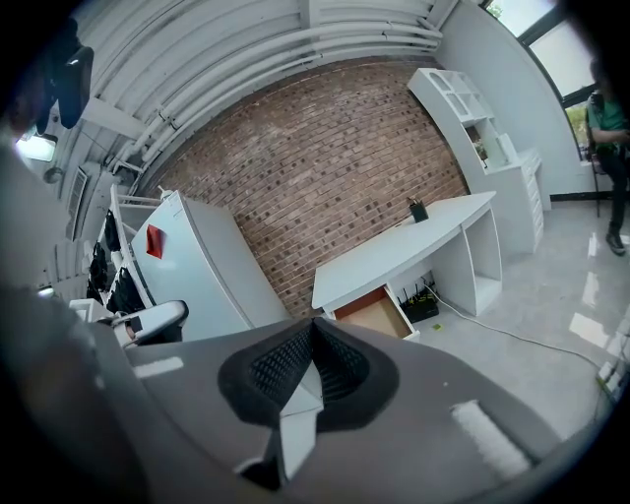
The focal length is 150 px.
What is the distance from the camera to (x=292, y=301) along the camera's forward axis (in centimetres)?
124.2

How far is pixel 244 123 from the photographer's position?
3.477ft

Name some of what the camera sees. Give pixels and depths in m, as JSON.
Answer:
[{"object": "desk", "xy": [405, 246], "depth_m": 0.687}]

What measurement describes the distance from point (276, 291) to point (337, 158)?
1.227 metres

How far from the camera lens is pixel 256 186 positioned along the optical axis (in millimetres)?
1134

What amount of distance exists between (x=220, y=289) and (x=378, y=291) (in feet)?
2.511

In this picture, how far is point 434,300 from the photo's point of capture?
1.037 metres

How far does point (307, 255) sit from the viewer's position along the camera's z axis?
47.09 inches

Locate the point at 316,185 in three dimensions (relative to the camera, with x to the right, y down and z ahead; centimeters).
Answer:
(0.2, -48.4, 113.1)

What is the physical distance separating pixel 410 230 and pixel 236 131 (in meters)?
1.649

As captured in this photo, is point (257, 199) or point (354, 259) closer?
point (354, 259)

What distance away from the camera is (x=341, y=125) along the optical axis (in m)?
1.064

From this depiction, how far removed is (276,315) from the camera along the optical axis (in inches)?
37.09

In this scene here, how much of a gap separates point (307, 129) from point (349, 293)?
1.301m

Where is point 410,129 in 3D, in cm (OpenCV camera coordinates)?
(89.8, -111.0, 104.9)

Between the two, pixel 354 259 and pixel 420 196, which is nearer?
pixel 354 259

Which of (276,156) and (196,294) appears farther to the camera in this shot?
(276,156)

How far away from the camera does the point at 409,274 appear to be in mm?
1079
